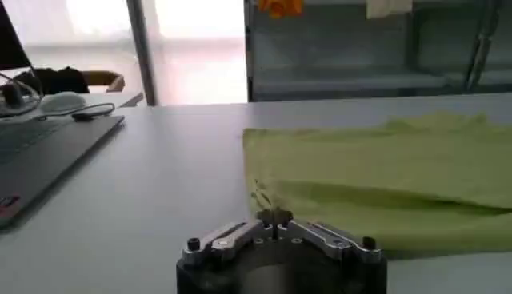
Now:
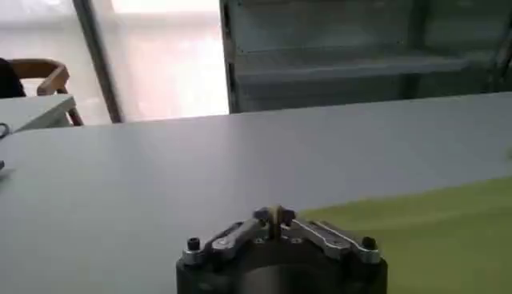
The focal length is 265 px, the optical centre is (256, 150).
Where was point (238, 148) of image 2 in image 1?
[247, 117]
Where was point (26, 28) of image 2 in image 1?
[95, 47]
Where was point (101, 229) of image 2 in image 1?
[179, 140]
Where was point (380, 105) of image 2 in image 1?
[343, 101]
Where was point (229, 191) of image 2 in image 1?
[240, 131]
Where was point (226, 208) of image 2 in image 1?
[238, 136]
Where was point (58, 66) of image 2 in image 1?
[117, 76]
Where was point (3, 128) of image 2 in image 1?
[111, 105]
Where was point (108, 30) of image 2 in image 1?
[155, 50]
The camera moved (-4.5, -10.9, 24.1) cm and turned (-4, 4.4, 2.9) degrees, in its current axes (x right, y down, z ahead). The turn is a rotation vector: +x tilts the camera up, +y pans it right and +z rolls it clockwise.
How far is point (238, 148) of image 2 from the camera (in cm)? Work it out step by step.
Match in image 1: (247, 117)
Lens distortion: small
Without the rotation = (247, 117) rotated by (4, -4.4, -2.9) degrees = (224, 99)
Shift in y = 99 - 148 = -49 px
Pixels from centre = 99 - 150 = -51 px
Depth = (focal length × move down - pixels from centre × move ahead) / shift = (265 × (-10.9) - (-51) × 24.1) / (-49) = (-2888.5 - (-1229.1)) / (-49) = -1659.4 / (-49) = 33.9 cm
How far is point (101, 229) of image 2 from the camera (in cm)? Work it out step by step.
Match in image 1: (179, 140)
Lens distortion: small
Without the rotation = (179, 140) rotated by (4, -4.4, -2.9) degrees = (155, 125)
Shift in y = 125 - 229 = -104 px
Pixels from centre = 125 - 150 = -25 px
Depth = (focal length × move down - pixels from centre × move ahead) / shift = (265 × (-10.9) - (-25) × 24.1) / (-104) = (-2888.5 - (-602.5)) / (-104) = -2286 / (-104) = 22.0 cm
